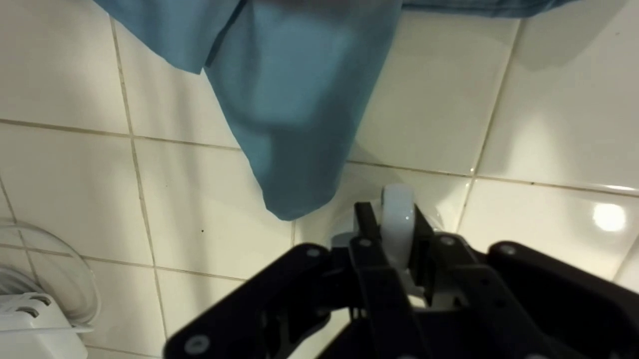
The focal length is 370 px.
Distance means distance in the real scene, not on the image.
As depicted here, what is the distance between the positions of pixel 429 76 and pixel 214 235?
0.18 metres

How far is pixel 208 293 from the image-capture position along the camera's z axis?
29.9cm

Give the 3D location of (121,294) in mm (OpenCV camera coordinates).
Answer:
(-171, 96, 313)

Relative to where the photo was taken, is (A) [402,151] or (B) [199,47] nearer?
(B) [199,47]

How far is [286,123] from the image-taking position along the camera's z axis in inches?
8.25

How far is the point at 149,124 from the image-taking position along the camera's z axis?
0.24 meters

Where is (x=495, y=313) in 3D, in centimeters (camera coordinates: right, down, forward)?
(4.0, 3.1, 8.5)

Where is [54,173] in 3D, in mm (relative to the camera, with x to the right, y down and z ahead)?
(-194, -7, 267)

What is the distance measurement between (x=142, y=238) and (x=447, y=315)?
0.25 m

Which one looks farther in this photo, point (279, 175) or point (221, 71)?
point (279, 175)

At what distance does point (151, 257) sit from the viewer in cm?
29.0

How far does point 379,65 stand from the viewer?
0.608 feet

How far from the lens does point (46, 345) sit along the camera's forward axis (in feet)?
0.98

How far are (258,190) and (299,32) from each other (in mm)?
112

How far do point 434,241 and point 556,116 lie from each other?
0.437ft

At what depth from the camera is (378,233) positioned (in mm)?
137

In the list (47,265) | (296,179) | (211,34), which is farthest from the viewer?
(47,265)

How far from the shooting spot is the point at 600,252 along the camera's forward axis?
239mm

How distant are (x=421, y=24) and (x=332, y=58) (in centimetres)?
5.2

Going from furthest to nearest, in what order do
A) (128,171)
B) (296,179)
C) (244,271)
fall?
1. (244,271)
2. (128,171)
3. (296,179)

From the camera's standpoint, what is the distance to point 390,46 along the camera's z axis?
181 millimetres

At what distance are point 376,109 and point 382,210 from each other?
3.35 inches

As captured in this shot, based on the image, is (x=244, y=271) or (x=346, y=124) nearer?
(x=346, y=124)
